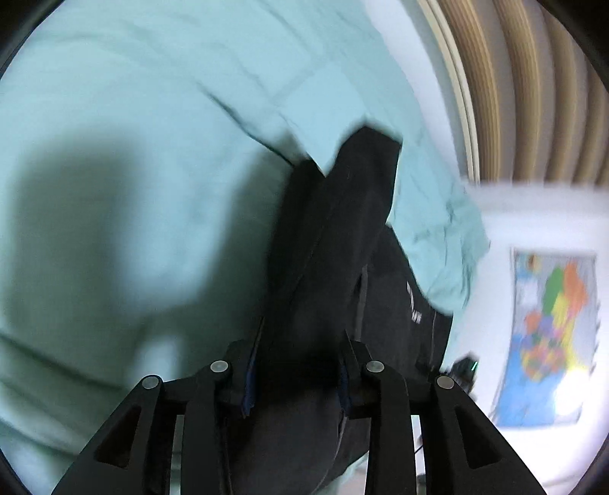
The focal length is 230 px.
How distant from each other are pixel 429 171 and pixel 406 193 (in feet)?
0.853

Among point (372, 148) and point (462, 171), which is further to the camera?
point (462, 171)

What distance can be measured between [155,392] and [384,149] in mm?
194

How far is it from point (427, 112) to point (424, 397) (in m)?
1.055

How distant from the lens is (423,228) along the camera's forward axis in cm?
69.5

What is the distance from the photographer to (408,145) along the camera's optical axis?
0.590 m

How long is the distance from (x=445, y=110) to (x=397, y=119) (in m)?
0.430

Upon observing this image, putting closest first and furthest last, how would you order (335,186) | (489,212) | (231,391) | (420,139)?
(231,391) < (335,186) < (420,139) < (489,212)

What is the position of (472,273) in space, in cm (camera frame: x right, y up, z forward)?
(81.0, -7.3, 88.9)

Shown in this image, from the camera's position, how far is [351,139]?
16.3cm

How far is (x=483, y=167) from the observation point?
0.831 m

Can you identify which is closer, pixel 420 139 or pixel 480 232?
pixel 420 139

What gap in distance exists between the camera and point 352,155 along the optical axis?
0.154 m

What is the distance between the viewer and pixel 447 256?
0.774 meters

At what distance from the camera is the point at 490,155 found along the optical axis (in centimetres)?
74.8

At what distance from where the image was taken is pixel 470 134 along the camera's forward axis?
706 mm

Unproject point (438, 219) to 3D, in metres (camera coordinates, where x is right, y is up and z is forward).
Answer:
(0.531, 0.150, 0.787)
